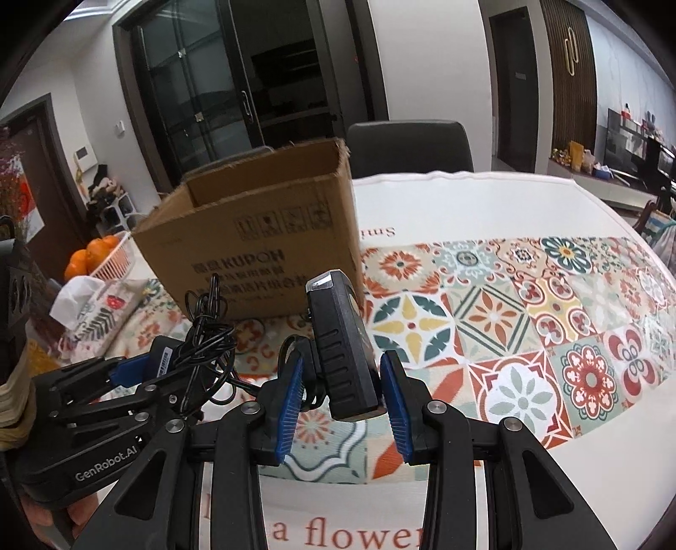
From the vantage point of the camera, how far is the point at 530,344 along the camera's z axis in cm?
20.3

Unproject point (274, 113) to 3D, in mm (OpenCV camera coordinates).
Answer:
(-854, -2267, 2673)

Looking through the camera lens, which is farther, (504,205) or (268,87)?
(268,87)

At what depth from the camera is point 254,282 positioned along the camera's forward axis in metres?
0.248

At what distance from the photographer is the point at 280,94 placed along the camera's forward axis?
8.251ft

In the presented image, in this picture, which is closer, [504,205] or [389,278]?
[389,278]

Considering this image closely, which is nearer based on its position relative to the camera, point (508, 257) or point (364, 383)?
point (364, 383)

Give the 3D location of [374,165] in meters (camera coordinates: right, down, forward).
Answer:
(0.096, -0.366, 0.690)

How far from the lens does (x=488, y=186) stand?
1.507ft

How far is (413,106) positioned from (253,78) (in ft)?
8.613

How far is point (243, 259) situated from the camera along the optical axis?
0.227 metres

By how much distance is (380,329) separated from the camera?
25.5 centimetres

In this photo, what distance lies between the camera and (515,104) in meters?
1.937

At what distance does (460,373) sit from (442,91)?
138.0 centimetres

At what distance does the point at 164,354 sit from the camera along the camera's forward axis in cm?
12.8

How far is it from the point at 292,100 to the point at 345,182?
11.037ft

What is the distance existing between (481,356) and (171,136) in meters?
1.930

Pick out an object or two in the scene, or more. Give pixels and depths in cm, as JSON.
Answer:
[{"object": "adapter", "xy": [163, 360], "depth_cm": 12.7}, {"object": "dark chair", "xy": [410, 148], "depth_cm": 65.1}]
